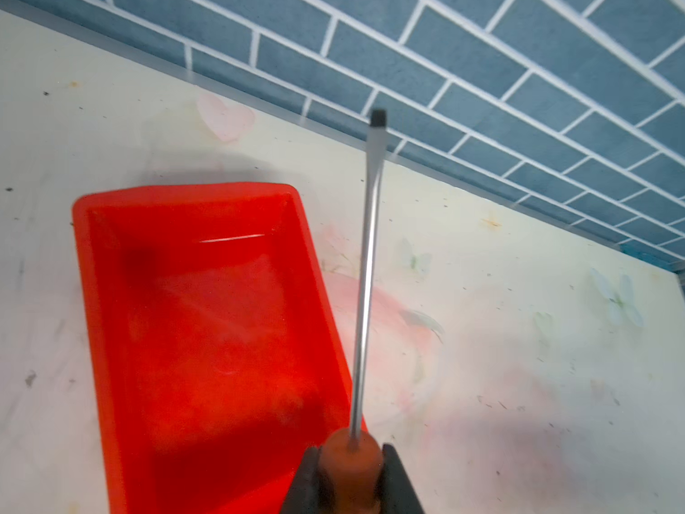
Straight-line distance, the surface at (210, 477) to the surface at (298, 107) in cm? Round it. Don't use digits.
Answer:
thirty-three centimetres
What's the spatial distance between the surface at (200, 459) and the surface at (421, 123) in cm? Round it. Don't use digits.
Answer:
thirty-six centimetres
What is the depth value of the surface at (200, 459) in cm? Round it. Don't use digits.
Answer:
twenty centimetres
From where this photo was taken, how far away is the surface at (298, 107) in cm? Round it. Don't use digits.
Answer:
thirty-four centimetres
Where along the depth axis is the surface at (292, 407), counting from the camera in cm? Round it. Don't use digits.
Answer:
twenty-three centimetres
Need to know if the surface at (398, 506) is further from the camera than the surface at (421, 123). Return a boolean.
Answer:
false
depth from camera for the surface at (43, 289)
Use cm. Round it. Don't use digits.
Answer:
twenty-one centimetres
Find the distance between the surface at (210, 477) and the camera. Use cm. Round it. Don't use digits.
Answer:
twenty centimetres
